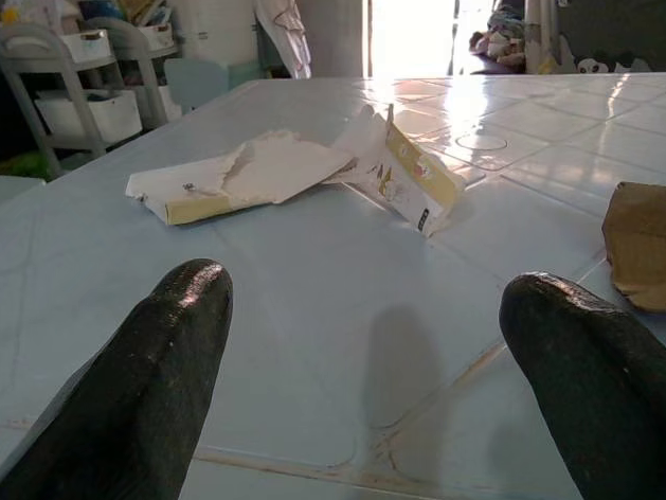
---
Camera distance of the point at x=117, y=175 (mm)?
399 millimetres
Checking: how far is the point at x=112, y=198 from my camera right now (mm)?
349 millimetres
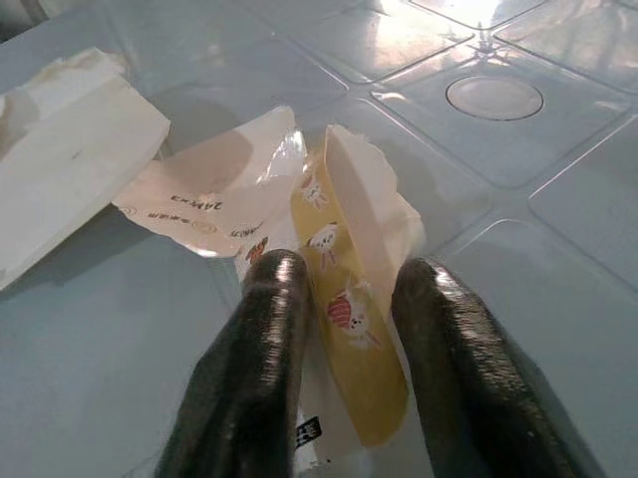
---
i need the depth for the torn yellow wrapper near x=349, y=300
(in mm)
97 millimetres
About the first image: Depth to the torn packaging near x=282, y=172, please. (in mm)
355 millimetres
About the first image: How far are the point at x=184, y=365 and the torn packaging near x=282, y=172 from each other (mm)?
297 millimetres
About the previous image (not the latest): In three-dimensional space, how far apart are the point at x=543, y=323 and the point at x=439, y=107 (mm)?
532 millimetres
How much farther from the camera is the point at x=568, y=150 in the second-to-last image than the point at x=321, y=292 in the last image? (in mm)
294 millimetres
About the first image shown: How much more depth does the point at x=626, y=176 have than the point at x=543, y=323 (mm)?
253 millimetres
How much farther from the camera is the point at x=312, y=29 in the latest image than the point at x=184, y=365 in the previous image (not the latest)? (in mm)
244 millimetres
